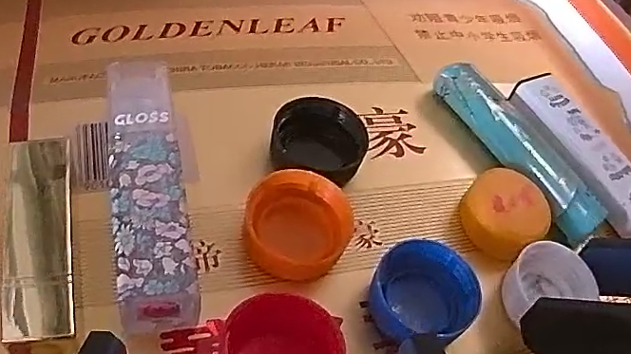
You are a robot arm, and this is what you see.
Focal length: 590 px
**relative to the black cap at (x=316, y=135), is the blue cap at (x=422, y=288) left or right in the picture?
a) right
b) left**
a

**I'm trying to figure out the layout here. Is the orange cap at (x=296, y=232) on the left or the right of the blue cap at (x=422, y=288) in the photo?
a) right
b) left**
b

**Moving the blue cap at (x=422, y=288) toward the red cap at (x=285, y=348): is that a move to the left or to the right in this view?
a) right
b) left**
b

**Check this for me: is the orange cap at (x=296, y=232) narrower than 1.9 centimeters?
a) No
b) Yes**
a

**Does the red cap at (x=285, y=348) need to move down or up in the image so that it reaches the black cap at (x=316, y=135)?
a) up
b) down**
a

